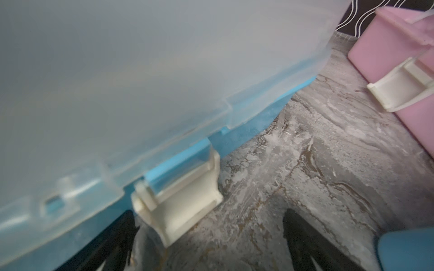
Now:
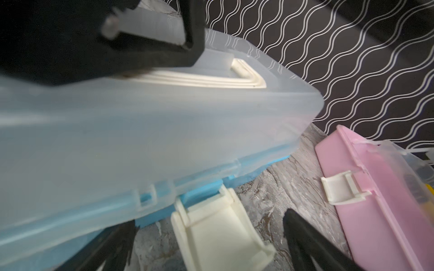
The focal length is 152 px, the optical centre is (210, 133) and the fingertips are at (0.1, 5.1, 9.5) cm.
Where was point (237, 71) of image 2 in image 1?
out of view
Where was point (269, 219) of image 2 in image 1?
[310, 153]
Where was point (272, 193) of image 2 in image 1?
[307, 123]
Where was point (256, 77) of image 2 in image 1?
out of view
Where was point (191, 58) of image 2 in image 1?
out of view
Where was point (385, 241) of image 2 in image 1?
out of view
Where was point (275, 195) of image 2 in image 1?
[311, 124]
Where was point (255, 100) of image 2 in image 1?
out of view
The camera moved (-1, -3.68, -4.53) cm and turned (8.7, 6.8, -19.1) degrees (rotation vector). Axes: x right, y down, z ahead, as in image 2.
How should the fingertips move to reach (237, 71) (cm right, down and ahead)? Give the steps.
Match in image 1: out of view, so can't triangulate
Estimated depth ≈ 11.2 cm
Right of the camera ≈ 2.0 cm
Down from the camera ≈ -4.2 cm
From the fingertips = (right, down, depth) - fingertips = (2.0, -4.2, 11.2) - (0.1, 5.1, 9.5) = (1.9, -9.3, 1.7) cm
Is that point where the fingertips would close? no
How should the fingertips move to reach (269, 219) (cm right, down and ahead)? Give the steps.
Match in image 1: (310, 153)
Lens distortion: small, but non-square pixels can throw off triangulation
Estimated depth ≈ 21.2 cm
Right of the camera ≈ 8.2 cm
Down from the camera ≈ 11.3 cm
From the fingertips = (right, down, depth) - fingertips = (8.2, 11.3, 21.2) - (0.1, 5.1, 9.5) = (8.1, 6.2, 11.7) cm
Is that point where the fingertips would close? no
